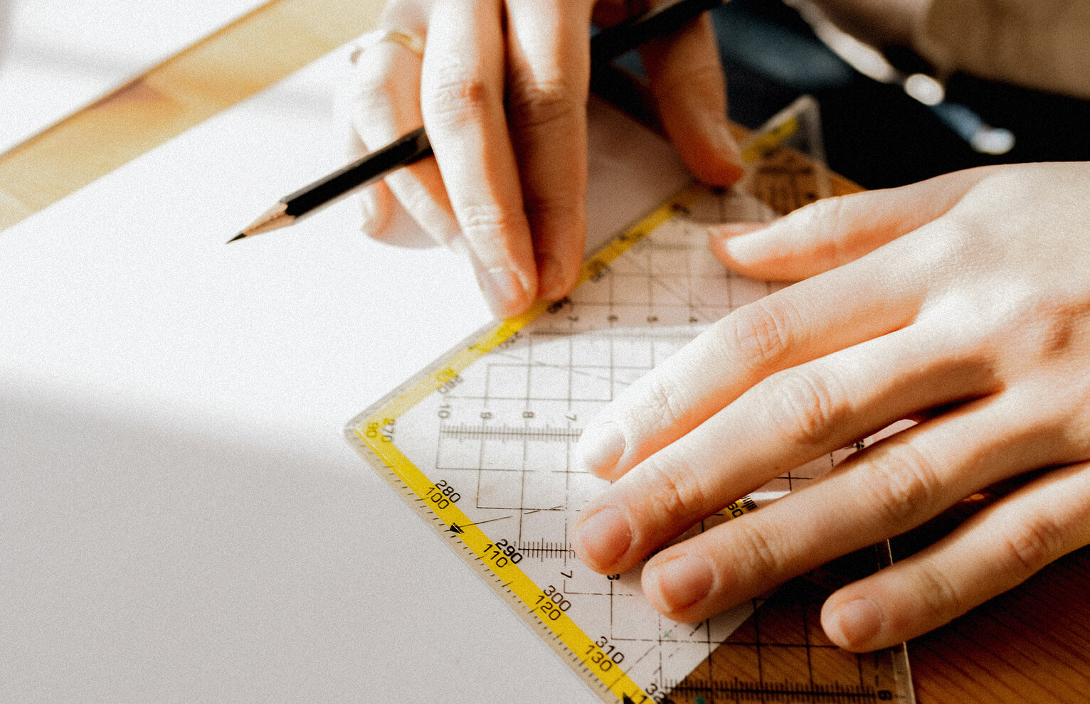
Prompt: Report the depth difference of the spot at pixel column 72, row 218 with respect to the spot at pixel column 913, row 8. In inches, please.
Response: -1.7

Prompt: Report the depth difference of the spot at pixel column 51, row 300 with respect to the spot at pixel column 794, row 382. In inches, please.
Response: 1.4

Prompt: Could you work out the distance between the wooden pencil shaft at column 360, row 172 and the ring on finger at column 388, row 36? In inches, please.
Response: 1.9

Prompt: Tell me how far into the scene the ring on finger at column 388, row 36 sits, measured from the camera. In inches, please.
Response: 9.4

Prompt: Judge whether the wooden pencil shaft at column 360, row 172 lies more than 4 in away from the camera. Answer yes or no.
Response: yes

